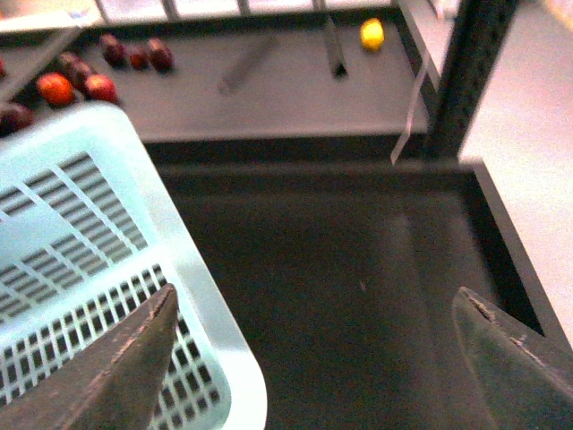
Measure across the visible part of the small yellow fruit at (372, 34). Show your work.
Real span ~ 7.0 cm
Edges: (361, 34), (383, 34)
Span in pixels = 383 - 361 = 22 px
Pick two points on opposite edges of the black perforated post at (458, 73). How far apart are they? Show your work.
Real span ~ 7.1 cm
Edges: (444, 68), (485, 83)
Span in pixels = sqrt((485 - 444)**2 + (83 - 68)**2) = 44 px
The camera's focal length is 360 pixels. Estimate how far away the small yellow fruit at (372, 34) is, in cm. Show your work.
Depth = focal length * real span / span in pixels = 360 * 7.0 / 22 = 114.5 cm
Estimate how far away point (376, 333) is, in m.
0.548
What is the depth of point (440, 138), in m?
0.682
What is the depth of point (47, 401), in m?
0.060
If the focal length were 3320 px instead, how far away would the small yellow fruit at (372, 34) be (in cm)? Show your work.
Depth = focal length * real span / span in pixels = 3320 * 7.0 / 22 = 1056.4 cm
